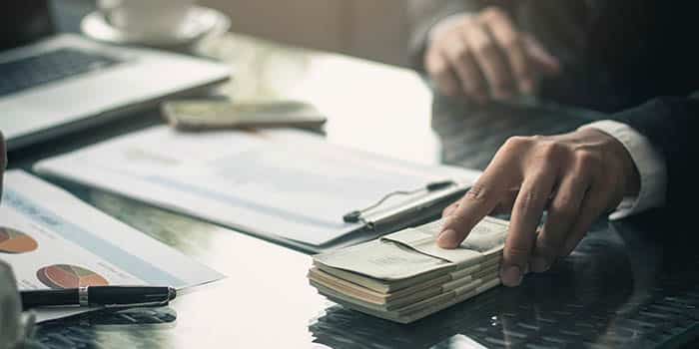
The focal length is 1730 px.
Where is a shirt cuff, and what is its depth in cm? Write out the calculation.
Pixel: (643, 166)
Edges: (621, 123), (651, 207)
Size in the image = √((651 - 621)² + (207 - 123)²) = 89 px
Actual size ≈ 7.0 cm
Distance from the camera = focal length × actual size / size in the image = 1730 × 7.0 / 89 = 136.1 cm
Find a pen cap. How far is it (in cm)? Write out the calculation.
Pixel: (129, 295)
Edges: (88, 295), (174, 294)
Size in the image = √((174 - 88)² + (295 - 294)²) = 86 px
Actual size ≈ 5.8 cm
Distance from the camera = focal length × actual size / size in the image = 1730 × 5.8 / 86 = 116.7 cm
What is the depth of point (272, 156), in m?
1.465
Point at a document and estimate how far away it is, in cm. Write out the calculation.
Pixel: (254, 179)
Edges: (38, 165), (469, 182)
Size in the image = √((469 - 38)² + (182 - 165)²) = 431 px
Actual size ≈ 35.4 cm
Distance from the camera = focal length × actual size / size in the image = 1730 × 35.4 / 431 = 142.1 cm
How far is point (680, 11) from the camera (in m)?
1.864
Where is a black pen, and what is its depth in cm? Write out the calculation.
Pixel: (98, 296)
Edges: (22, 298), (176, 294)
Size in the image = √((176 - 22)² + (298 - 294)²) = 154 px
Actual size ≈ 10.4 cm
Distance from the camera = focal length × actual size / size in the image = 1730 × 10.4 / 154 = 116.8 cm
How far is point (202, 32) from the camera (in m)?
1.839
